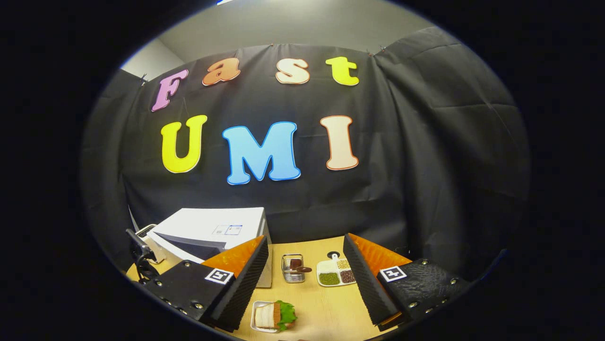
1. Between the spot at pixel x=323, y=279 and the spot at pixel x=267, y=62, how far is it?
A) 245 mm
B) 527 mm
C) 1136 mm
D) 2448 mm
C) 1136 mm
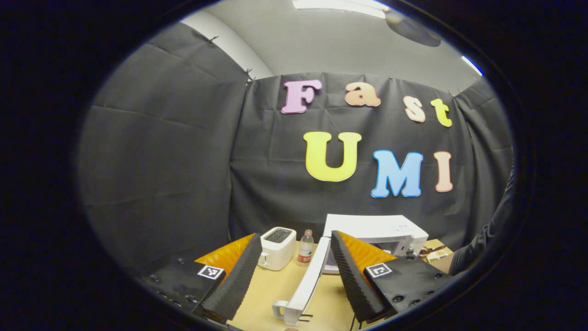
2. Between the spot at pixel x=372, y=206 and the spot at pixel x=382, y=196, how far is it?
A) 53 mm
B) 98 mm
B) 98 mm
